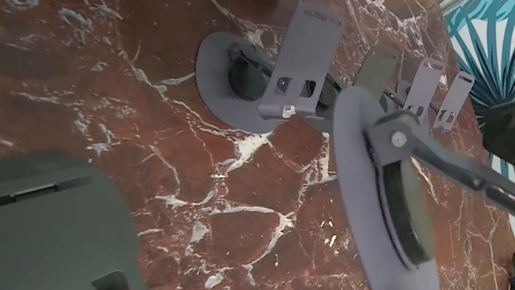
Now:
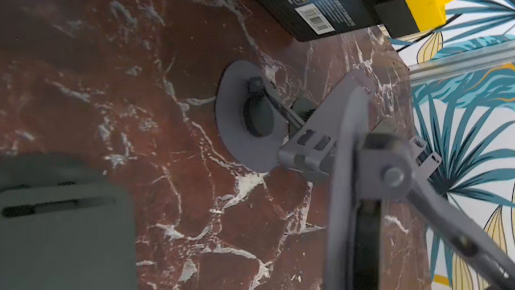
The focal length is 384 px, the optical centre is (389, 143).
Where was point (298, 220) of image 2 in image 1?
[317, 170]
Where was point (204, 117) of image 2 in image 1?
[186, 94]
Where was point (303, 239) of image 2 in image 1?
[327, 187]
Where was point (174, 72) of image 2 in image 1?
[143, 59]
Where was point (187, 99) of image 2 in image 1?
[162, 80]
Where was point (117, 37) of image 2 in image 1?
[73, 40]
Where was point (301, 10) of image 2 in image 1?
out of view
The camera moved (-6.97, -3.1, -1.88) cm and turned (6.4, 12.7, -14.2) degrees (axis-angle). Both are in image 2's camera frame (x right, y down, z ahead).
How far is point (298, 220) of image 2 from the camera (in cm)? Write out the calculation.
Match in image 1: (317, 170)
Lens distortion: small, but non-square pixels can throw off triangulation
Depth: about 36.0 cm
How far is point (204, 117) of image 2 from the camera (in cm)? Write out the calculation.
Match in image 1: (186, 94)
Lens distortion: small
Without the rotation = (186, 94) rotated by (-6.4, -12.7, 14.2) degrees = (83, 66)
Shift in x = 83 - 204 = -121 px
Pixels from centre = 83 - 389 = -306 px
Depth = (focal length * move right - pixels from centre * move ahead) / shift = (384 * (-6.97) - (-306) * (-1.88)) / (-121) = (-2676.48 - 575.28) / (-121) = -3251.76 / (-121) = 26.9 cm
